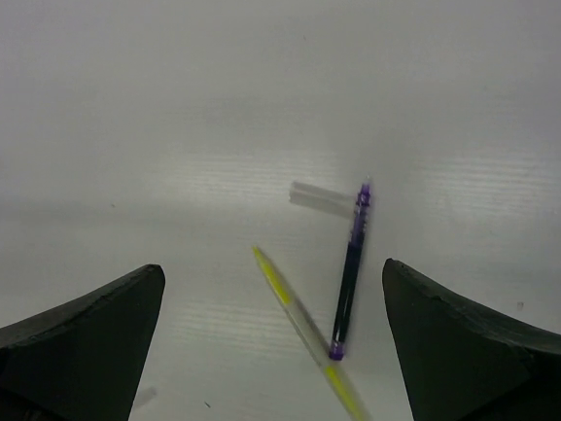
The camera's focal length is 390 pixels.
What distance is the point at (28, 187) from the camera at, in centimetres? A rough figure will do.
33 cm.
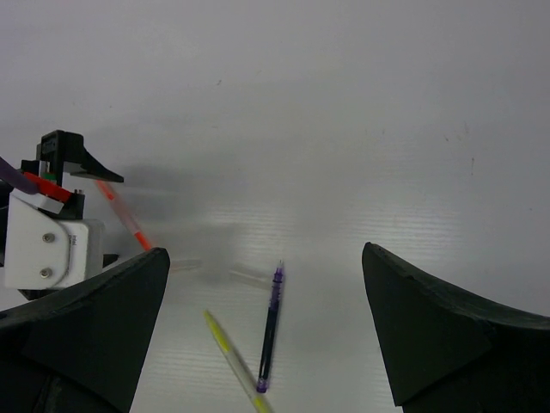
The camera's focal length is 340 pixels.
What distance is the point at (235, 361) from the camera at, in centimetres? A rough figure will do.
32 cm.
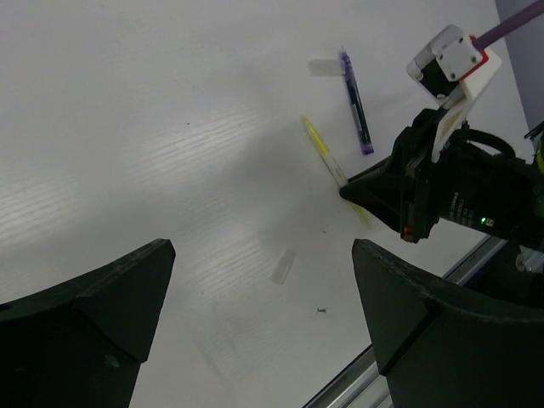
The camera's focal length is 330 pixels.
What distance is the point at (369, 317) from the camera at, in centimetres? A rough figure will do.
13 cm.
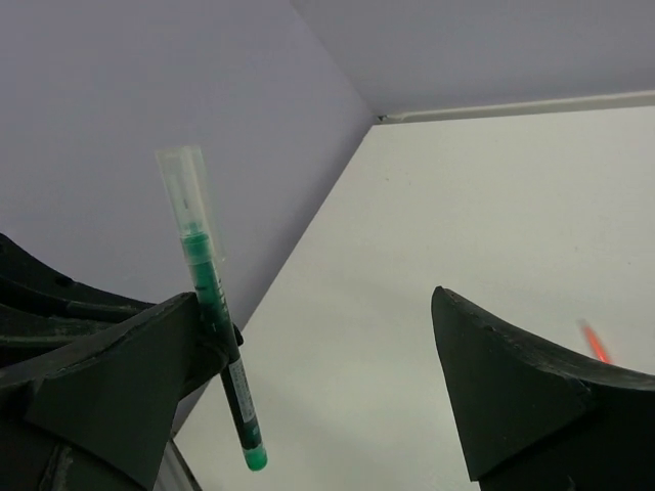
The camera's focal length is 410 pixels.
What distance is the point at (566, 175) from the camera at, in centimetres? A rough figure will do.
49 cm.
